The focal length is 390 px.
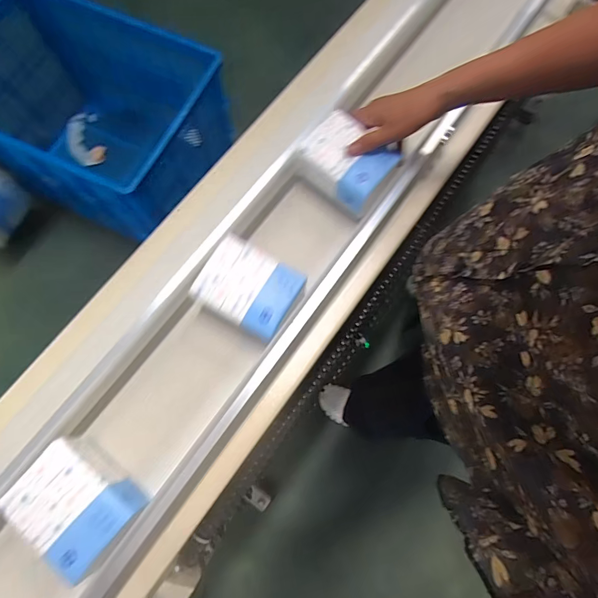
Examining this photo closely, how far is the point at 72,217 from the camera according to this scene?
5.142 feet

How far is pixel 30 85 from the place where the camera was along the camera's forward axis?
1.431 meters

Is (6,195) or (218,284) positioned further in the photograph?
(6,195)

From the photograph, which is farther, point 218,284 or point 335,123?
point 335,123

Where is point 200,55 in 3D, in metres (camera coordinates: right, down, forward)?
(-0.341, -0.845, 1.349)

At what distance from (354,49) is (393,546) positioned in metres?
1.357

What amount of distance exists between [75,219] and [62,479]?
143.6 cm

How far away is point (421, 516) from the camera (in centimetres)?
123.3

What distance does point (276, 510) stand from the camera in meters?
1.241

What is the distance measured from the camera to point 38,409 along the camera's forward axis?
488 mm

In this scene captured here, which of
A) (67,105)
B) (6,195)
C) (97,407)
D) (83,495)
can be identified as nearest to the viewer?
(83,495)

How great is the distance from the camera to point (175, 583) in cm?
50.6

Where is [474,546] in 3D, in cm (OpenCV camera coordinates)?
(9.5, 13.4, 21.0)

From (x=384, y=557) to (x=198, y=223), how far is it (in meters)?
1.215

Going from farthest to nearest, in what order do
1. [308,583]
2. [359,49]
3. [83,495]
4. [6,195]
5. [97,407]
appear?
[6,195]
[308,583]
[359,49]
[97,407]
[83,495]

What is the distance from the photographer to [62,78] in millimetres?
1473

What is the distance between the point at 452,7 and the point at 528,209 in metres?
0.644

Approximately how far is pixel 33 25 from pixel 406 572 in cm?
208.5

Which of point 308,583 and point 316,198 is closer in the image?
point 316,198

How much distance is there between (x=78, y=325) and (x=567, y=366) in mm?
537

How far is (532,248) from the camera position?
284 millimetres

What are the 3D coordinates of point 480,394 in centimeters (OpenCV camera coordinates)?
(12.1, 6.3, 25.9)

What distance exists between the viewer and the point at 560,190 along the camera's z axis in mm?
278
